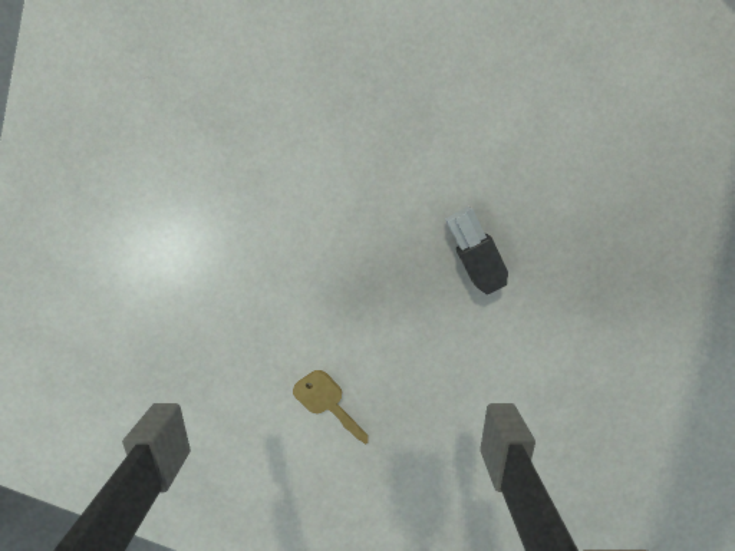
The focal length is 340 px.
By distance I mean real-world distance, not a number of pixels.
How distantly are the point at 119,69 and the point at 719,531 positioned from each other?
41.8cm

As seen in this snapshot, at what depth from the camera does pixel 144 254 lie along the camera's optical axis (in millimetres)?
165

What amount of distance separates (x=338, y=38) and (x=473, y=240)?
0.10 metres

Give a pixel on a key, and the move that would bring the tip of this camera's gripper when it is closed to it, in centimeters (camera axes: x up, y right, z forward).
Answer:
[326,399], offset (-1.7, -1.2, 7.4)

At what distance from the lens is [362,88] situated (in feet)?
0.45

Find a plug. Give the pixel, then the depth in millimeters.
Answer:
[477, 251], 148 millimeters

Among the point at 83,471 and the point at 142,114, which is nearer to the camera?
the point at 142,114

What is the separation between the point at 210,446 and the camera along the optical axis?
205mm

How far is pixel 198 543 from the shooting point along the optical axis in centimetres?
23.5

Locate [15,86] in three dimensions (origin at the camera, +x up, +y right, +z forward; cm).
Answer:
(7.9, -14.7, 14.1)

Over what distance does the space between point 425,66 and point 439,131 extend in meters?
0.03

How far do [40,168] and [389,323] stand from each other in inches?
6.89

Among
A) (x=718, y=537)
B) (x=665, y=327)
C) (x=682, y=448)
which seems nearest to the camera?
(x=665, y=327)

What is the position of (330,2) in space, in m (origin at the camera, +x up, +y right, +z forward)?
(0.104, -0.014, 0.129)

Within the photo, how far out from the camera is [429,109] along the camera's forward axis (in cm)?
14.0

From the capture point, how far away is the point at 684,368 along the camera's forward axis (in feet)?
0.58

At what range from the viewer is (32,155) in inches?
5.93

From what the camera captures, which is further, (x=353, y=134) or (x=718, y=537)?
(x=718, y=537)

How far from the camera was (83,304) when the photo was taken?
0.17 m
